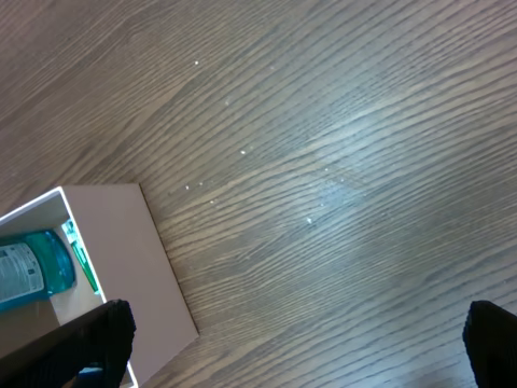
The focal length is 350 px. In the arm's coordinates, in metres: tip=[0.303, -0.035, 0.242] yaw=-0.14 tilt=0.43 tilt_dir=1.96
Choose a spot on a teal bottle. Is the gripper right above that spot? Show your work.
Teal bottle: at (11, 269)
Going straight down, the gripper lands at: (354, 214)
Offset right in the image ≈ -0.347 m
Offset up in the image ≈ -0.062 m
Image right, in the arm's axes = (cos(yaw), sin(yaw)) = (cos(-0.14), sin(-0.14)) = (0.990, -0.140)
Image up, in the arm's axes = (-sin(yaw), cos(yaw)) = (0.140, 0.990)
Move = offset right * image right + offset up * image up = -0.347 * (0.990, -0.140) + (-0.062) * (0.140, 0.990) = (-0.352, -0.013) m
Goal = tip + move = (0.303, -0.035) + (-0.352, -0.013) = (-0.049, -0.048) m
Distance to move = sqrt((-0.352)^2 + (-0.013)^2) = 0.352 m
Lined up (within 0.02 m)? 0.352 >= 0.02, so no
